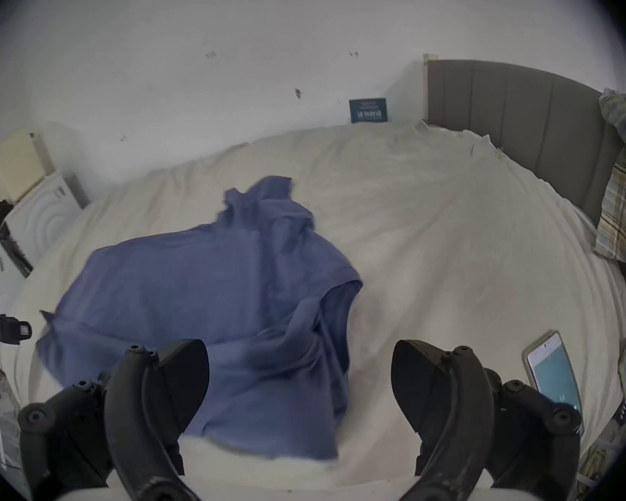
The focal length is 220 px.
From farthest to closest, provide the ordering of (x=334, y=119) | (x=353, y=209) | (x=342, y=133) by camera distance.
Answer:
(x=334, y=119) > (x=342, y=133) > (x=353, y=209)

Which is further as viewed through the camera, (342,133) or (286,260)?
(342,133)

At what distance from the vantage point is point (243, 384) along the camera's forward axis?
17.0 centimetres

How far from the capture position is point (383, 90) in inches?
30.49

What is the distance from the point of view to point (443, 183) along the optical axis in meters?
0.36

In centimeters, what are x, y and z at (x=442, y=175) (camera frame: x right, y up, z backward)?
(27.3, 15.4, -38.3)

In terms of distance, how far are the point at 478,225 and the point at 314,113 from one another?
847 mm

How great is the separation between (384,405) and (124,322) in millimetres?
368

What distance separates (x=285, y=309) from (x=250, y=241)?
0.13 m

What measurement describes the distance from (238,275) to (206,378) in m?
0.20

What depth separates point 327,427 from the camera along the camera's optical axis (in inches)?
5.30

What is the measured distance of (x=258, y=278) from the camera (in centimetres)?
26.6

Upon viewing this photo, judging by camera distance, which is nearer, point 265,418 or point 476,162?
point 265,418

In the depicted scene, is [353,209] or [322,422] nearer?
[322,422]

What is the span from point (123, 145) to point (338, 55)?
1.21 metres

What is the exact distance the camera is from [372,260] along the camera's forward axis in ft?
0.89

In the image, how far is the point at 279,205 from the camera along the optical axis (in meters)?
0.34

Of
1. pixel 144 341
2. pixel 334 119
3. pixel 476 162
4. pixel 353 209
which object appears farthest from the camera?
pixel 334 119

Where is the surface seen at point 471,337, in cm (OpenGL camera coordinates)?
(17.0, -9.3, -18.0)

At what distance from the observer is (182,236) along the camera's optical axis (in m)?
0.37

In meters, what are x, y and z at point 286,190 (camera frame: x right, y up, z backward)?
(-0.051, 0.118, -0.411)

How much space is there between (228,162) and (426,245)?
0.67 metres

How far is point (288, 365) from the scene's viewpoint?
0.17 m
